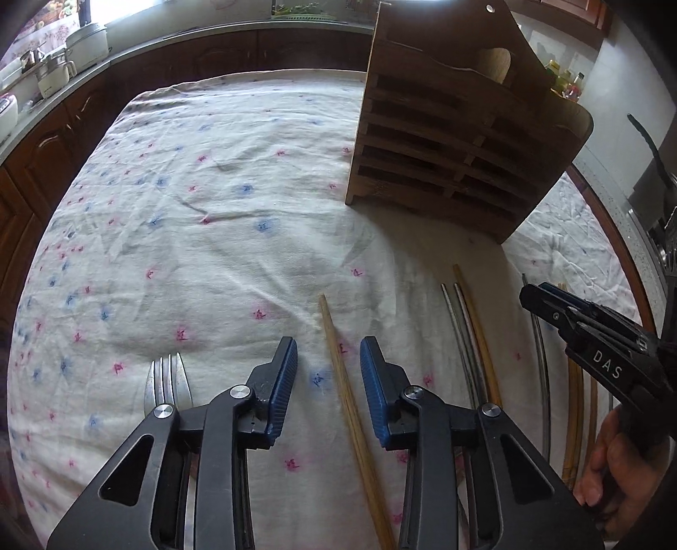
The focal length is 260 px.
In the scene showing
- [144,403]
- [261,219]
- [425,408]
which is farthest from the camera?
[261,219]

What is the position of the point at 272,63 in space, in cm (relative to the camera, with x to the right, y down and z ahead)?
(-22.3, -89.8, 80.4)

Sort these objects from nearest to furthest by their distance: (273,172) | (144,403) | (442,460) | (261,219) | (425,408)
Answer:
(442,460) < (425,408) < (144,403) < (261,219) < (273,172)

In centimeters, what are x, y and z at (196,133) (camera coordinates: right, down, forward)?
(-13.4, -14.9, 21.7)

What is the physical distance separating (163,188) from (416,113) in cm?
19.0

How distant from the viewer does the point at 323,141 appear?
22.0cm

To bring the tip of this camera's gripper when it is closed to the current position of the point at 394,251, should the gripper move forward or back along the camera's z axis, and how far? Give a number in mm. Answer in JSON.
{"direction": "forward", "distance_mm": 33}

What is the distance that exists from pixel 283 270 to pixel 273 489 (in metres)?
0.118

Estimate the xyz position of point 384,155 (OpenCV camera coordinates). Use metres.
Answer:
(0.036, -0.074, 0.145)

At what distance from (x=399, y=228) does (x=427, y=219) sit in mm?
28

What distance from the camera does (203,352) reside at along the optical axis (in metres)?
0.119

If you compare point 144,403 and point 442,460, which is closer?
point 442,460

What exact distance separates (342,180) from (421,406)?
0.170m

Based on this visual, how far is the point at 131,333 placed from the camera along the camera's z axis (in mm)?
117

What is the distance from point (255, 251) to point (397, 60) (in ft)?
0.437

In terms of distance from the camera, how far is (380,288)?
149 millimetres

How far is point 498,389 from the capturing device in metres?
0.124

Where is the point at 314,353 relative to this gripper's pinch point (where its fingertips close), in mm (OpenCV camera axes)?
(-5, 3, -4)

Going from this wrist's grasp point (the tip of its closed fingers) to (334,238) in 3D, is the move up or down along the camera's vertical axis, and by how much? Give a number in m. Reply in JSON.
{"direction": "up", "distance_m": 0.059}

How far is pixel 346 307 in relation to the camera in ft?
0.462

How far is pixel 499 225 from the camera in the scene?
0.560 ft

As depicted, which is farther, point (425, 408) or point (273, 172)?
point (273, 172)

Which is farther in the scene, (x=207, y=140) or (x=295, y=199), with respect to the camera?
(x=207, y=140)

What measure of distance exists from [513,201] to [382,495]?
7.97 inches

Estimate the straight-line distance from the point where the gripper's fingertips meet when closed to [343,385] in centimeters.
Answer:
2.3

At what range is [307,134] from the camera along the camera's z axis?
22.4 centimetres

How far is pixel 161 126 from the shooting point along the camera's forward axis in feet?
0.744
